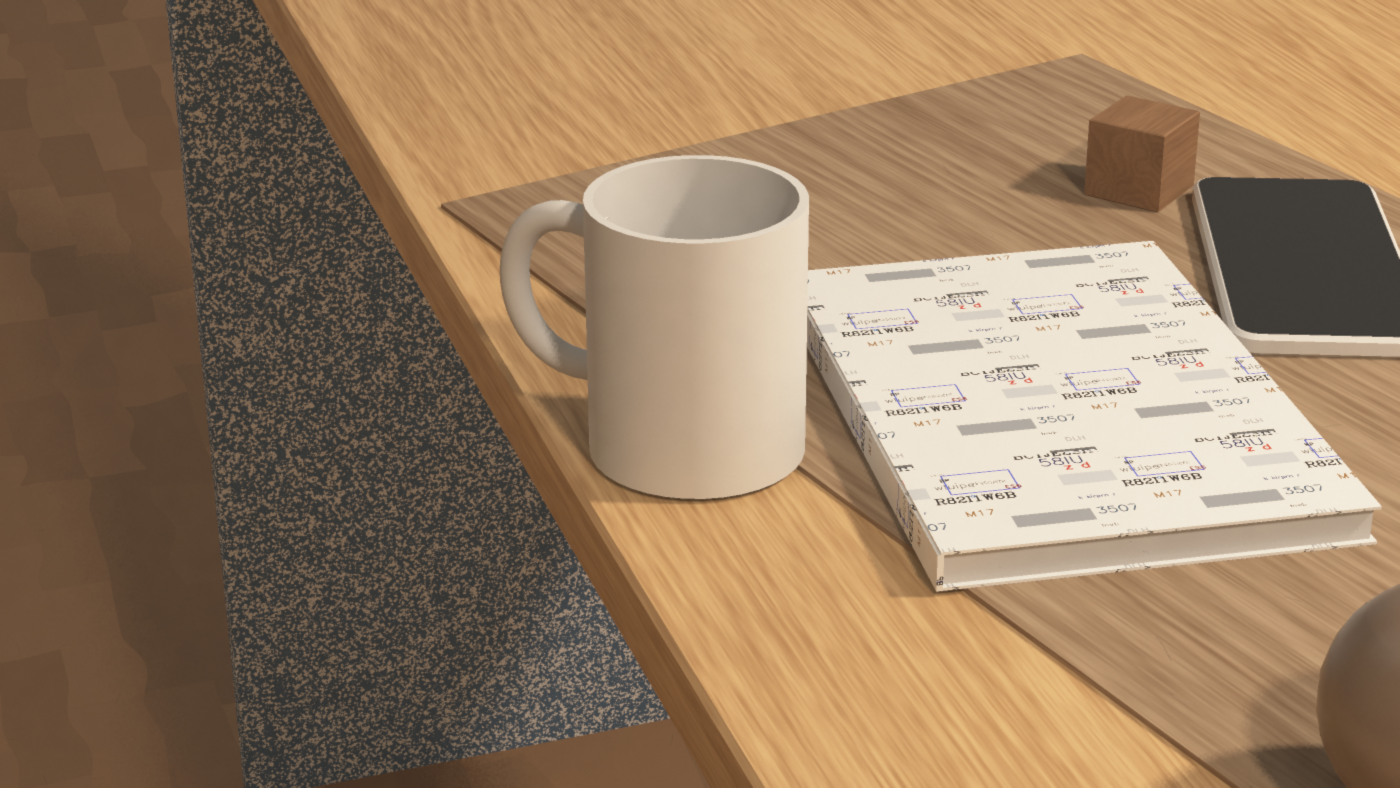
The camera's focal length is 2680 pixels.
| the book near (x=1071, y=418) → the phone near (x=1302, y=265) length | 166 mm |
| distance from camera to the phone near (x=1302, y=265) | 987 mm |
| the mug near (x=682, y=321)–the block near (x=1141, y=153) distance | 295 mm |
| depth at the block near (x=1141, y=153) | 1045 mm |
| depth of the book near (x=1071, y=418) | 868 mm |
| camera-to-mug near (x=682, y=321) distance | 821 mm |
